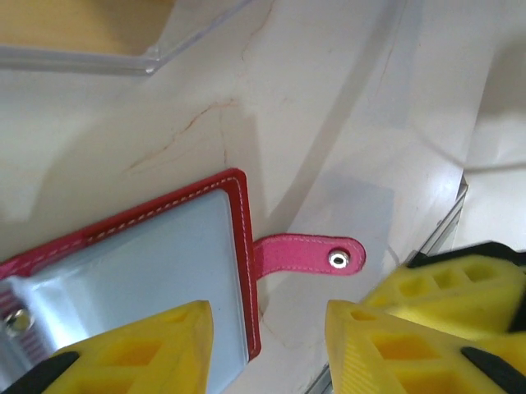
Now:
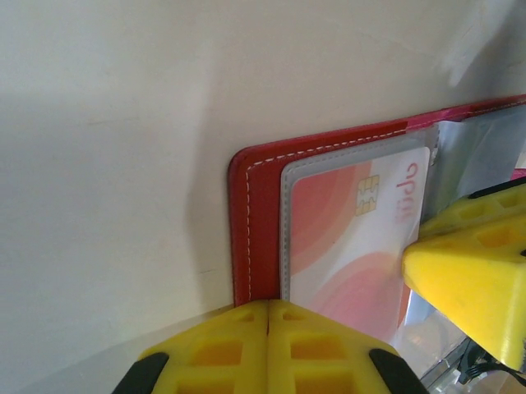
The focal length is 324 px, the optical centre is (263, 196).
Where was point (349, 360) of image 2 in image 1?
on the gripper
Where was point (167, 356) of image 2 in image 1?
on the gripper
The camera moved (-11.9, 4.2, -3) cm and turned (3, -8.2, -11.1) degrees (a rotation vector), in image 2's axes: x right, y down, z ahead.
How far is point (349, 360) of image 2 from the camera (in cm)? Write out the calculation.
In image 1: it moves with the camera, so can't triangulate
Depth by eye ≈ 6.1 cm
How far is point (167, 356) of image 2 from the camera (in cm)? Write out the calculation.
In image 1: it moves with the camera, so can't triangulate
Depth by eye ≈ 6.3 cm
